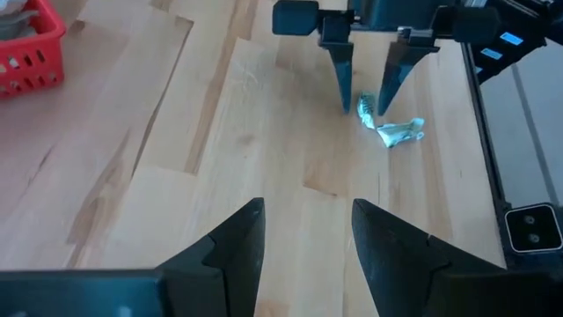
<question>Where along the depth axis is the surface at 288,22, counting from the camera? Give it in centimetres. Roughly is fine.</question>
<answer>24 cm</answer>
<question>depth from camera for the surface at 532,75
Give it in centimetres. Roughly is fine.</question>
<answer>213 cm</answer>
<question>How far is the surface at 412,96 from the surface at 383,40? Give it in centimetres. Roughly is fine.</question>
<answer>9 cm</answer>
<question>Checking: how far is the surface at 45,41 from my camera right now? Give it in centimetres. Roughly is fine.</question>
<answer>17 cm</answer>
